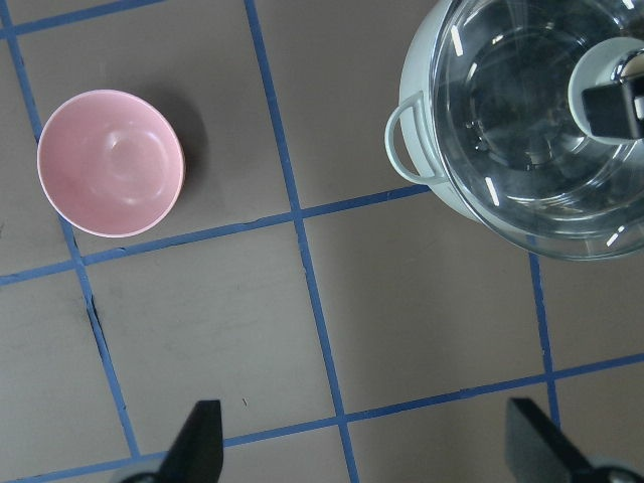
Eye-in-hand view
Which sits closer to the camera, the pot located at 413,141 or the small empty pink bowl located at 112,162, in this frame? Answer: the pot
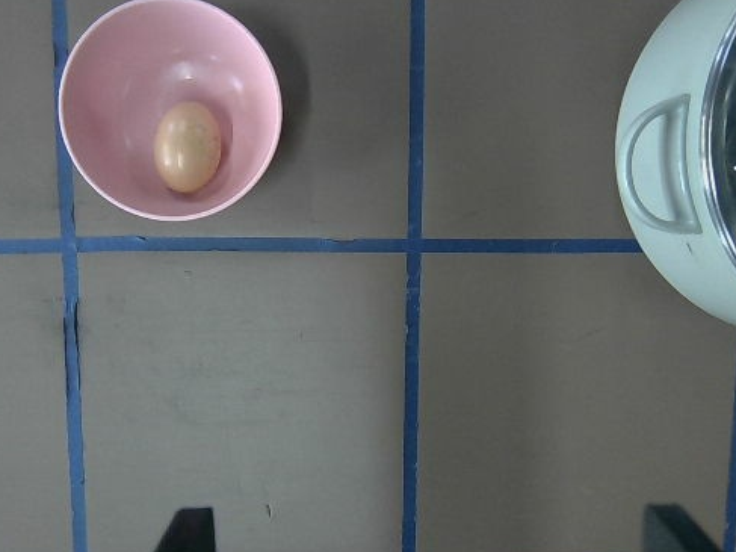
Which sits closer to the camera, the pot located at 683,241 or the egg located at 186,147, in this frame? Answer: the pot
